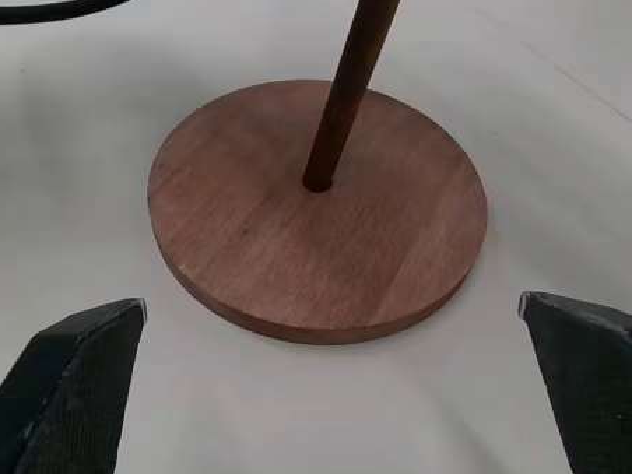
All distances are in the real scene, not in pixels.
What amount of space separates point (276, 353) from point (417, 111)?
0.141 metres

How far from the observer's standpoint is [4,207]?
21.6 cm

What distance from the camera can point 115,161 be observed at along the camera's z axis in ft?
0.785

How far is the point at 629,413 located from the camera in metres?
0.073

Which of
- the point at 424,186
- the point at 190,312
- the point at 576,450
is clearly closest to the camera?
the point at 576,450

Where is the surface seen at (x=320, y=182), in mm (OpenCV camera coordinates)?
(2, -22, 224)

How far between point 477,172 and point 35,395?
216 millimetres

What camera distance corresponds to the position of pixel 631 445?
73mm

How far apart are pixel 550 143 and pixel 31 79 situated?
10.11 inches

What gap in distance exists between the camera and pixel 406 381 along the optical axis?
0.189 m

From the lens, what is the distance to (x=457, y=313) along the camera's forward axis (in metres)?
0.209

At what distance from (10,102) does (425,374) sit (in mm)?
223

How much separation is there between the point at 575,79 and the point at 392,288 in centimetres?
19.7

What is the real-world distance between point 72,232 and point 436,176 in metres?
0.153

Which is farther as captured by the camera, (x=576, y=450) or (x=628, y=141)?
(x=628, y=141)

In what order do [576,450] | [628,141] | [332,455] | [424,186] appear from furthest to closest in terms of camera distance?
[628,141] → [424,186] → [332,455] → [576,450]

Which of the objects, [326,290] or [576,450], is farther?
[326,290]

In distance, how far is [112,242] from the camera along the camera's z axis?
0.212 meters

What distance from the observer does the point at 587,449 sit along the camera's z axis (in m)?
0.082

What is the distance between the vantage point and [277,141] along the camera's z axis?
0.245m

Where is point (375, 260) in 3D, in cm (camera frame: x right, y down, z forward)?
(2.2, 0.9, 21.0)

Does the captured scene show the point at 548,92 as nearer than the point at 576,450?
No

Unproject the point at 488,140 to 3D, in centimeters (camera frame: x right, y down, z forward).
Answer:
(8.3, -4.6, 27.6)
